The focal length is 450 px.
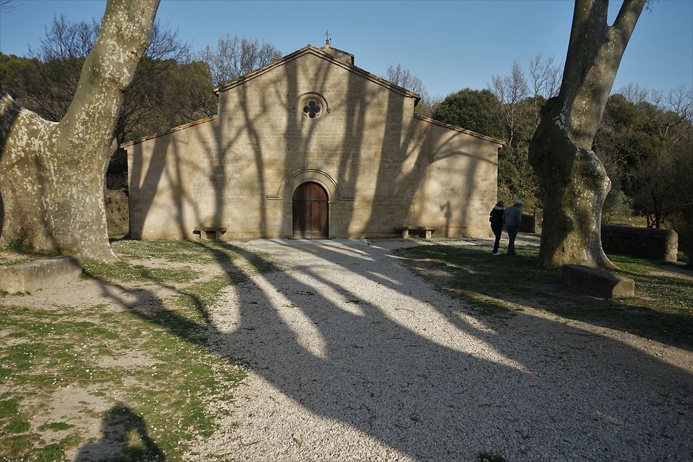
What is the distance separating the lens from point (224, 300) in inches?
291

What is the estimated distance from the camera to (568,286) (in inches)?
322

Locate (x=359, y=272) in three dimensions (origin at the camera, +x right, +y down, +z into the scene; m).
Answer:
(0.30, 0.97, 10.42)

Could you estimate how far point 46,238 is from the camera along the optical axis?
8812mm

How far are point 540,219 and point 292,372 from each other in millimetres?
21603

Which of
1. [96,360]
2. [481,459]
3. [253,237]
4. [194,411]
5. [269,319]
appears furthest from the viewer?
[253,237]

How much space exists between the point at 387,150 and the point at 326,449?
1622 centimetres

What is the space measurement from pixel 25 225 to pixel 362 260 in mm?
7695

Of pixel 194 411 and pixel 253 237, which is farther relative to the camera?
pixel 253 237

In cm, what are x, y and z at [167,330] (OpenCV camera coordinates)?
(-225, 125, 561)

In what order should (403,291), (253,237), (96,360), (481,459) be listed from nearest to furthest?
(481,459)
(96,360)
(403,291)
(253,237)

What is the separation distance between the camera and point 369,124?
1838 centimetres

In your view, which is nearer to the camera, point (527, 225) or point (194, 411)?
point (194, 411)

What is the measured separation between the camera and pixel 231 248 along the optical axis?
1473cm

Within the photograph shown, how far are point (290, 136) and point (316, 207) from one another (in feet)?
10.1

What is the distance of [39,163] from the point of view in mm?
8719

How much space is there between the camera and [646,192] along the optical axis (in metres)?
21.0

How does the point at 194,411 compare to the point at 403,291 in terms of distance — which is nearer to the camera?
the point at 194,411

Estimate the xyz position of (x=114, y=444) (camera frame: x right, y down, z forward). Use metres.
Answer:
(-1.55, 1.42, 2.97)

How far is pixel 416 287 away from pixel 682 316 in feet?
13.6

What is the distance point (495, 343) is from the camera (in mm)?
5363

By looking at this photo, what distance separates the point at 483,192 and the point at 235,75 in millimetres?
32235

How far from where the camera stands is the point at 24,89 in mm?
25797
